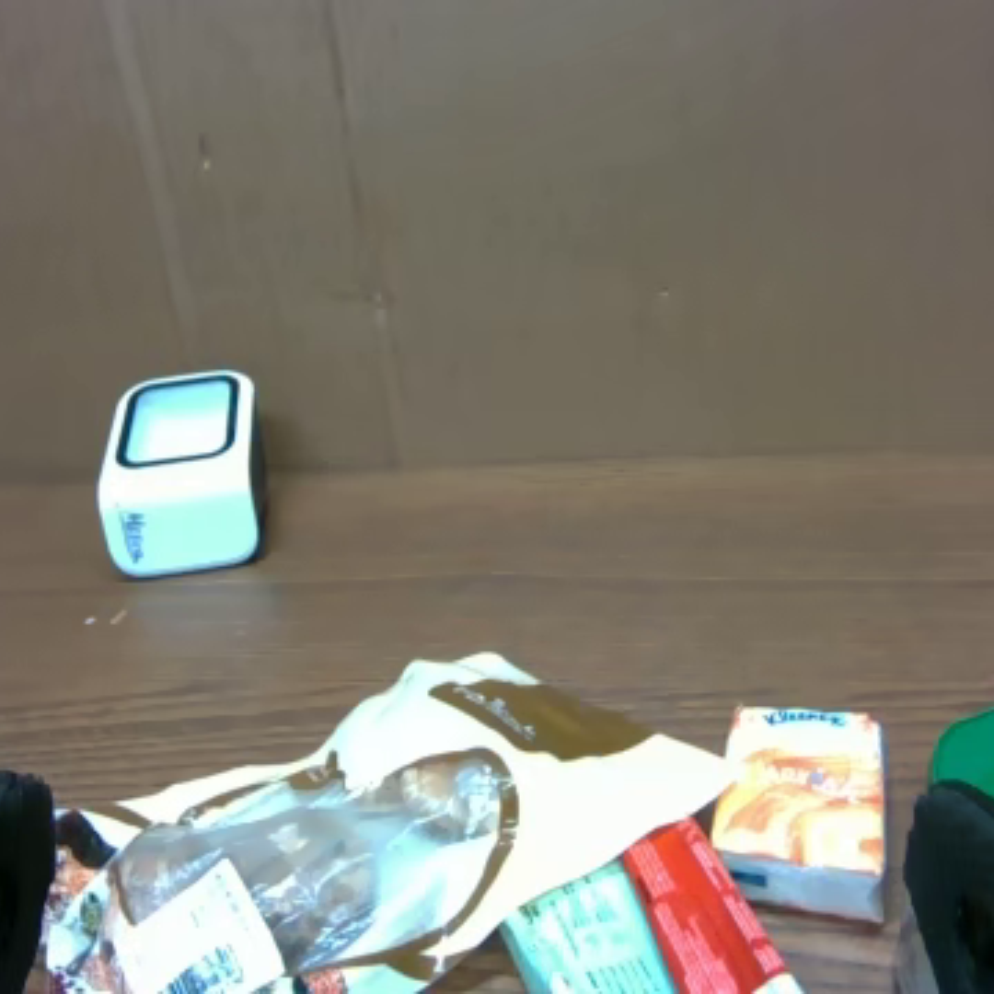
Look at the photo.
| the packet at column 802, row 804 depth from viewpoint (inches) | 11.6 |
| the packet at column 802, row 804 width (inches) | 2.0 |
